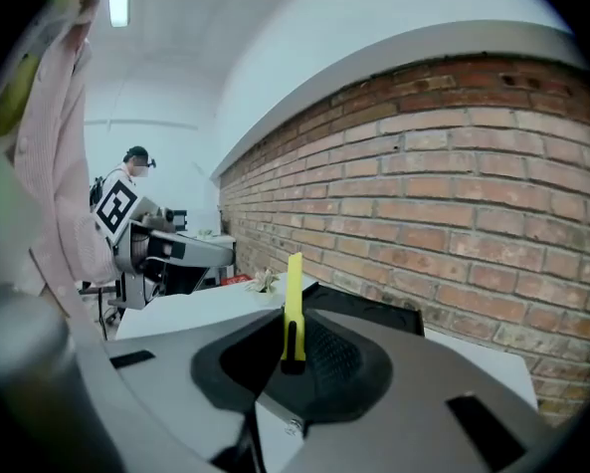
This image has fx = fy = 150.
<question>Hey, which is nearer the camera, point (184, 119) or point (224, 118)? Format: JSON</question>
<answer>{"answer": "point (224, 118)"}</answer>
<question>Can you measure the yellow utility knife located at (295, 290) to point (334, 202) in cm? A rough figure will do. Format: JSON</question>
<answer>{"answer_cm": 41}</answer>
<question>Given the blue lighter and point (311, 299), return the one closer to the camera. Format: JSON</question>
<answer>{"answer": null}</answer>
